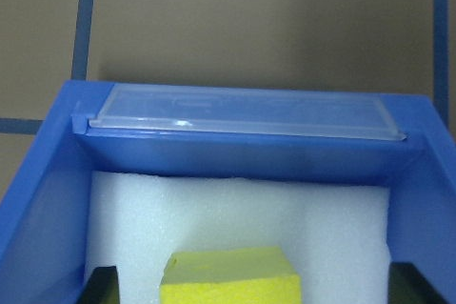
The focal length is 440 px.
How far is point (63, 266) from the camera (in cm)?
22.0
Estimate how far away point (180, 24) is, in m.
0.300
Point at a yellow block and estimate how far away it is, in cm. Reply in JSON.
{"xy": [237, 296], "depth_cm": 18.5}
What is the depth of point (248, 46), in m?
0.298
